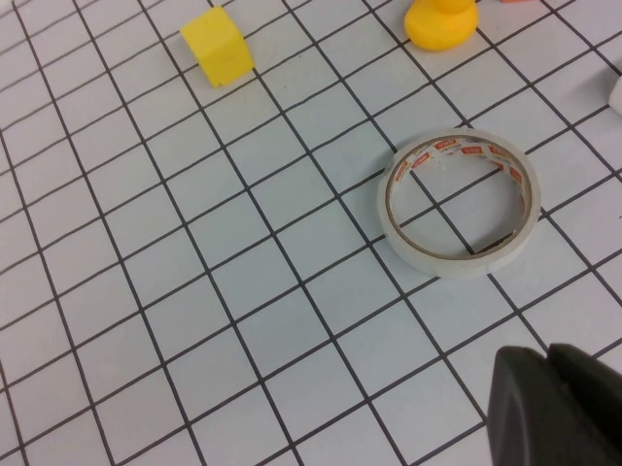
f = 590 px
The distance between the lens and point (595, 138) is 14.1 inches.
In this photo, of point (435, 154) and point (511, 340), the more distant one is point (435, 154).
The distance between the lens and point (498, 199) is 14.0 inches.
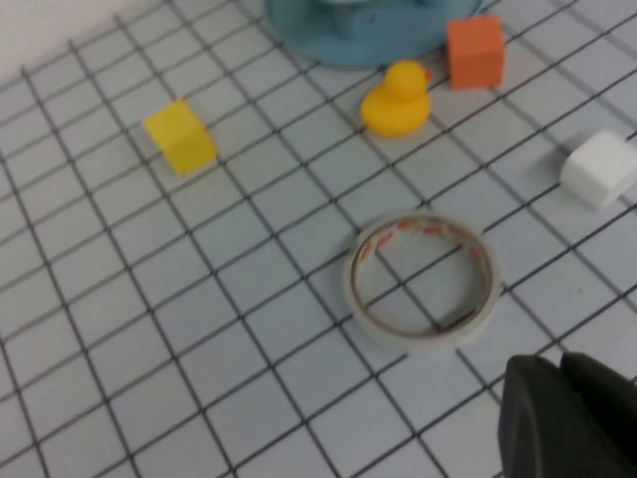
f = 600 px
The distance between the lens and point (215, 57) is 20.0 inches.
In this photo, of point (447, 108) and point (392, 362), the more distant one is point (447, 108).
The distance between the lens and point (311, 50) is 19.0 inches.
